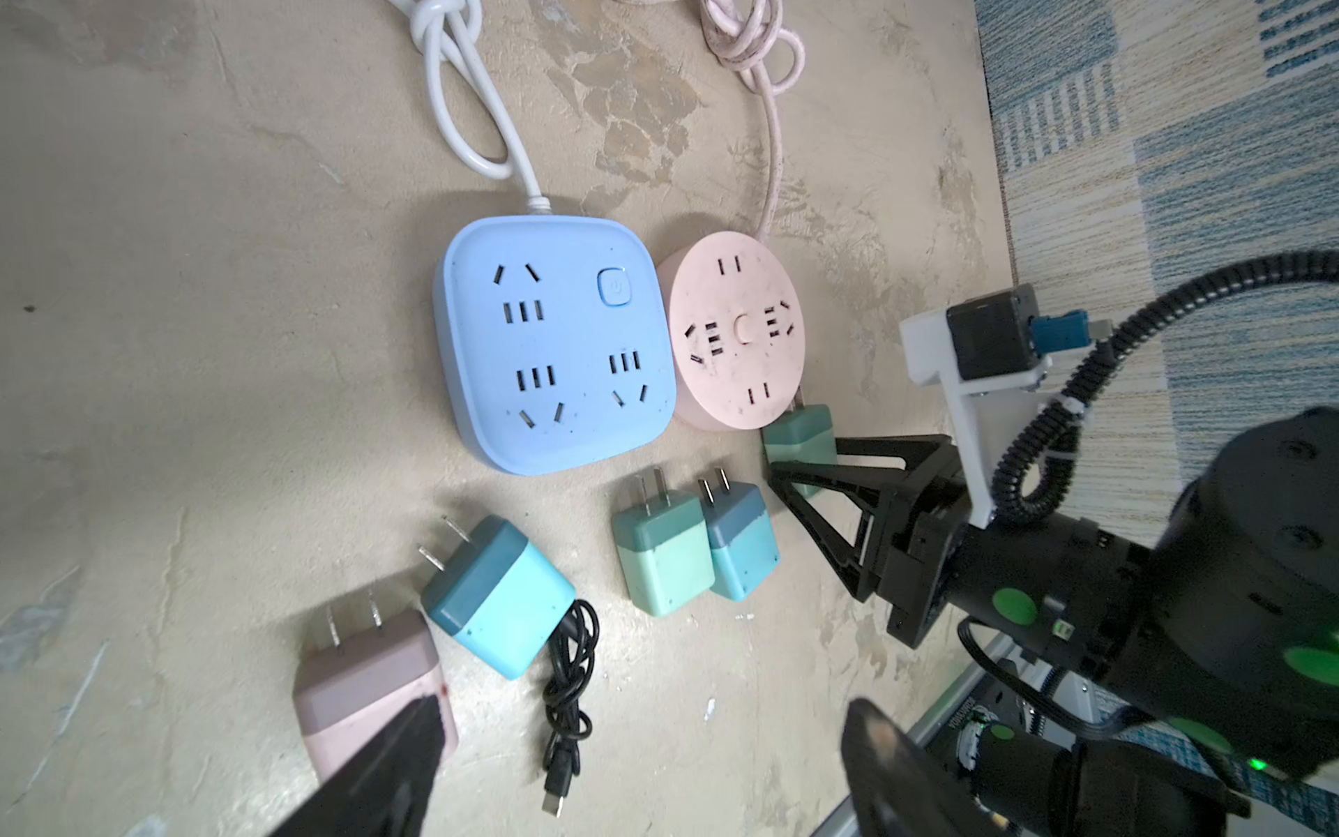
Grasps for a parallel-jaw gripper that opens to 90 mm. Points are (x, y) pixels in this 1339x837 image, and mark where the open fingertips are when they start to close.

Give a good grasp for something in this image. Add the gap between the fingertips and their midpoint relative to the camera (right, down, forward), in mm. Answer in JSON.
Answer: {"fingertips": [[690, 460], [693, 612]], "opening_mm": 76, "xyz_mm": [26, 66, 253]}

